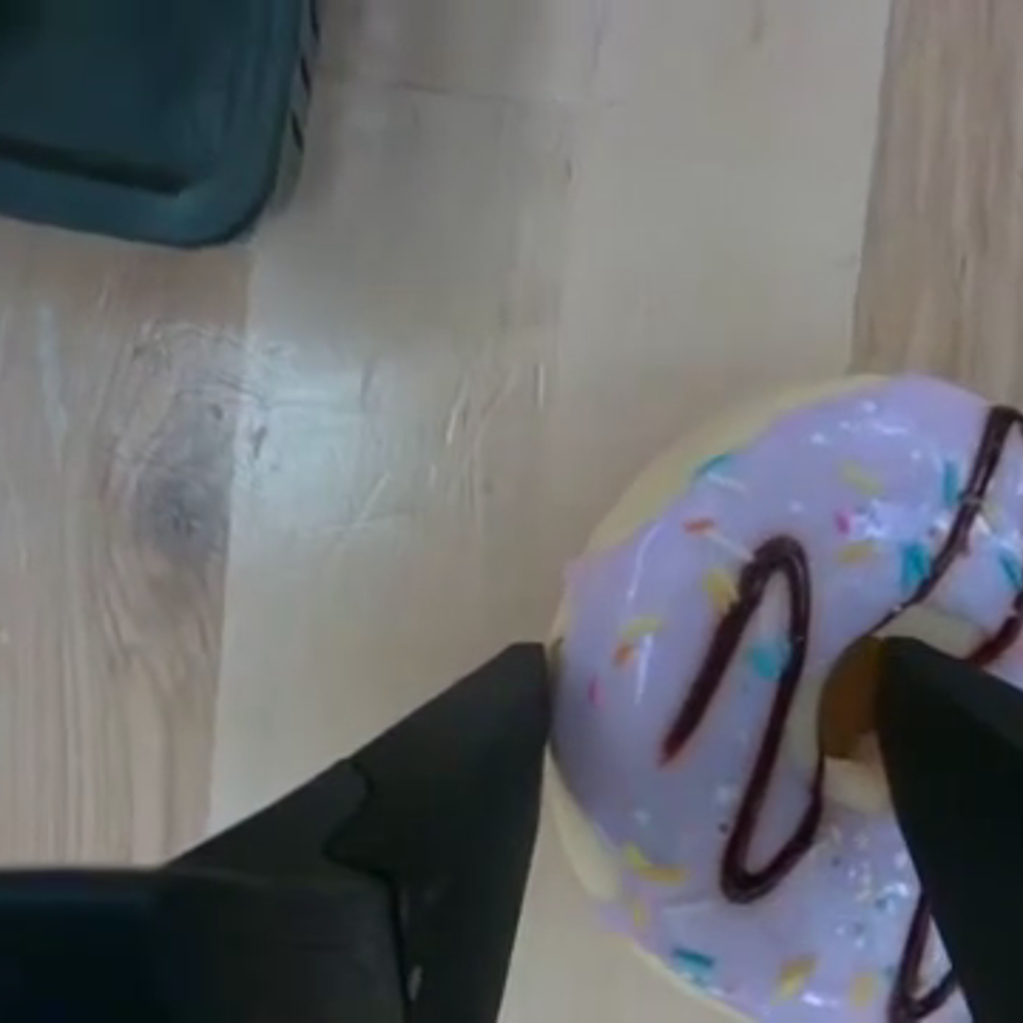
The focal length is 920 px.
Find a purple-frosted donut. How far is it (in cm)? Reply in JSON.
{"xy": [720, 569], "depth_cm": 10.0}
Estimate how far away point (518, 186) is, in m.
0.132
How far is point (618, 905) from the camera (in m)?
0.104
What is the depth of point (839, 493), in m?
0.101
